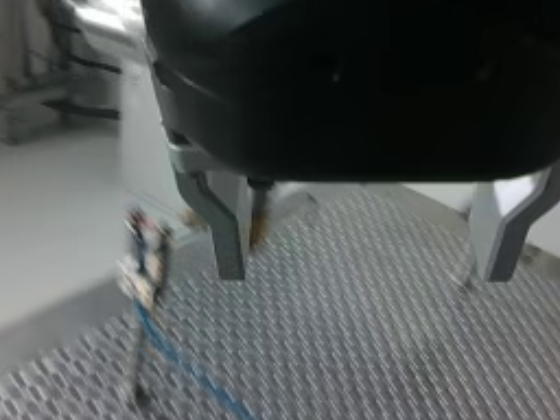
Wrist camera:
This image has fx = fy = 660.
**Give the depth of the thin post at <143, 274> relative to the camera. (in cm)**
45.1

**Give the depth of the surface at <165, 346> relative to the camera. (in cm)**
56.9

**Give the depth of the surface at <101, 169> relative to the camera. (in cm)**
223.2

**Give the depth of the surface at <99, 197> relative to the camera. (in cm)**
208.1

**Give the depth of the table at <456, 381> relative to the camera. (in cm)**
59.5

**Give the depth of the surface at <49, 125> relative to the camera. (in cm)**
243.3

